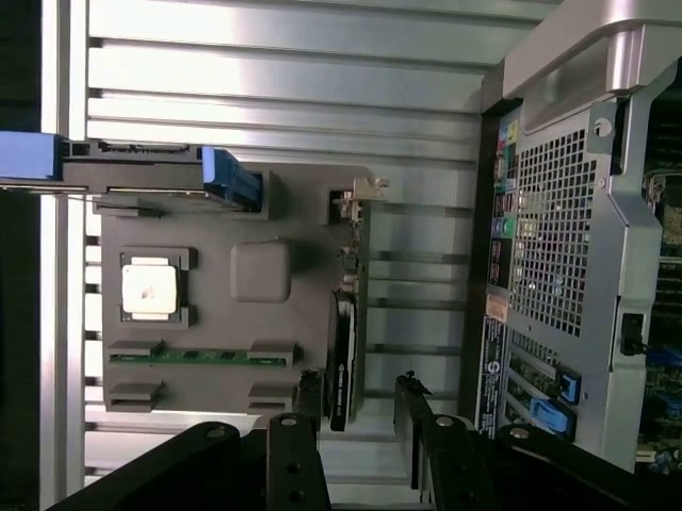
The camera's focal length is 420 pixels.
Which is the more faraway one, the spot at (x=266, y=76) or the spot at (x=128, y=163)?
the spot at (x=266, y=76)

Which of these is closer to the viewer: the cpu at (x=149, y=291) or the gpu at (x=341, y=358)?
the gpu

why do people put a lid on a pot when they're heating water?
it keeps the heat in, so the water boils faster.

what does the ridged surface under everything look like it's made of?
shiny silver metal

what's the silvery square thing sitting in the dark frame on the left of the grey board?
a computer processor

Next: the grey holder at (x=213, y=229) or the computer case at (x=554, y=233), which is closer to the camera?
the computer case

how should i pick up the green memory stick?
hold it by its edges and avoid touching the gold contacts.

